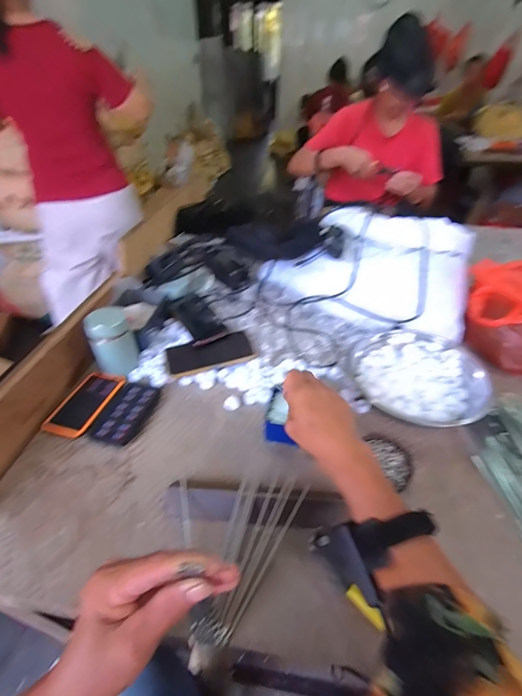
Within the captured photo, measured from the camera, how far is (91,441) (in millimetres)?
512

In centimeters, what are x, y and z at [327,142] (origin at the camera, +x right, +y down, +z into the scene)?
(27.1, -84.0, 137.9)

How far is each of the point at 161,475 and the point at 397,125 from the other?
1.467m

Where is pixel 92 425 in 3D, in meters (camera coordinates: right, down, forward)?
(-0.264, 0.121, 0.527)

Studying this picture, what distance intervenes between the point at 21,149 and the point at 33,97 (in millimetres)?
484

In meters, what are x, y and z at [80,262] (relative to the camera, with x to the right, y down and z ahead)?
(-0.750, -0.355, 1.403)

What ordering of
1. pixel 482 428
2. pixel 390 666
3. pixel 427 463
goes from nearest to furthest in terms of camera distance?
pixel 390 666 → pixel 427 463 → pixel 482 428

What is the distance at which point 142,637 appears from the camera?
0.700ft

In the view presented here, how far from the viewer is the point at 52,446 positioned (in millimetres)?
502

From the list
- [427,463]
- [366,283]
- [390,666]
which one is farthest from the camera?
[366,283]

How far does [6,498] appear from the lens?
1.454 feet

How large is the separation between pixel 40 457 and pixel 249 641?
1.205 feet

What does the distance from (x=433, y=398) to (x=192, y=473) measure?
15.36 inches

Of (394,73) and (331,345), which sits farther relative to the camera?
(394,73)

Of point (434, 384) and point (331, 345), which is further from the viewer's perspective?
point (331, 345)

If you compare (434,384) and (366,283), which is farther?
(366,283)

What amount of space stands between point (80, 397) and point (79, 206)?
3.355 ft

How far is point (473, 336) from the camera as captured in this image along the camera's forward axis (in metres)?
0.662

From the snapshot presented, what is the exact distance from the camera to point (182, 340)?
663mm

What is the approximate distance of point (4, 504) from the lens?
1.432ft

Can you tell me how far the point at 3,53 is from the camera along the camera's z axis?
3.211 feet

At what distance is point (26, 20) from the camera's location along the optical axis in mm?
990

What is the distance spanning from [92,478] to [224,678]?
65.0 centimetres
